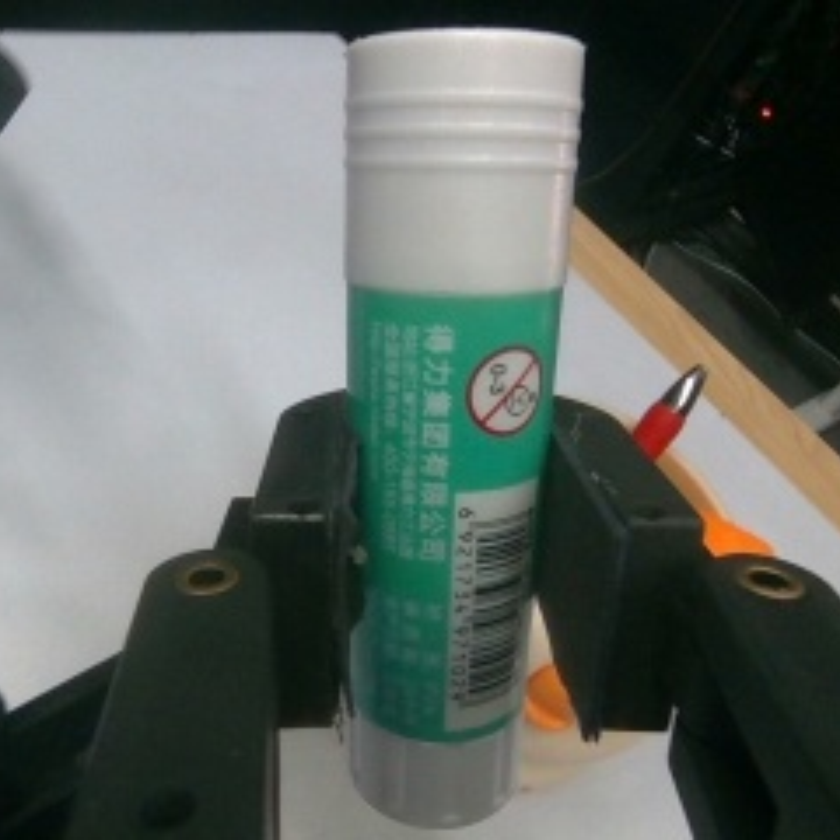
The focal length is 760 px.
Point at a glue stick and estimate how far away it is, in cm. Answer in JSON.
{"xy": [463, 96], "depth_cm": 7.5}
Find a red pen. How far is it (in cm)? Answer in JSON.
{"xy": [663, 418], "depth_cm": 22.7}
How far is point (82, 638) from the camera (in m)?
0.240
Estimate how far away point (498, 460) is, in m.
0.087
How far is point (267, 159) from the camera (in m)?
0.441
